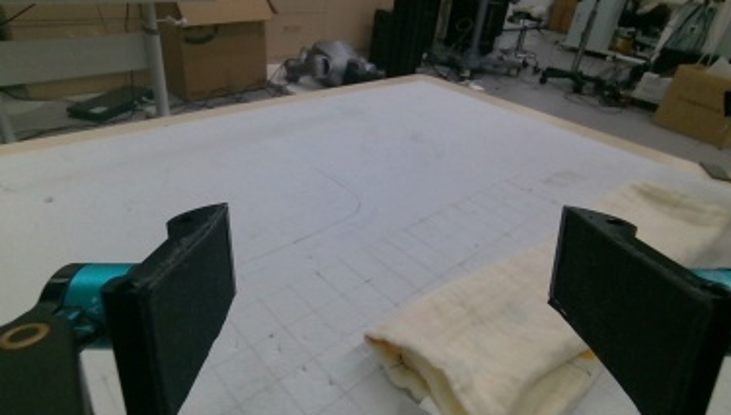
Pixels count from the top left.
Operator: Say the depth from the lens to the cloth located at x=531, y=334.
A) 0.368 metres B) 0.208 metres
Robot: B
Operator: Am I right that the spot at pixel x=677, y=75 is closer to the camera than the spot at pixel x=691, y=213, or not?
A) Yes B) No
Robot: B
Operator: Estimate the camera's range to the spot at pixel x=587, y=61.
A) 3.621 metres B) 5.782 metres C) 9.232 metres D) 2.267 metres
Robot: A
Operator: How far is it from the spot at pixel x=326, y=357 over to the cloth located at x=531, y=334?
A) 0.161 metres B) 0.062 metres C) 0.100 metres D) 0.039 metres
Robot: C
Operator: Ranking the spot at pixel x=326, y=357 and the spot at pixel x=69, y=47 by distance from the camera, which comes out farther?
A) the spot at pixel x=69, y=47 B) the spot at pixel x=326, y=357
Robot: A
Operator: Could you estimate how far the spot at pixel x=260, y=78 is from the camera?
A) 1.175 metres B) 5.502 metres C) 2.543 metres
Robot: C
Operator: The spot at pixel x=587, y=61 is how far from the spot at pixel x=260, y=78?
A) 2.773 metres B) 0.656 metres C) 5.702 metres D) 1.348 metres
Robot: A
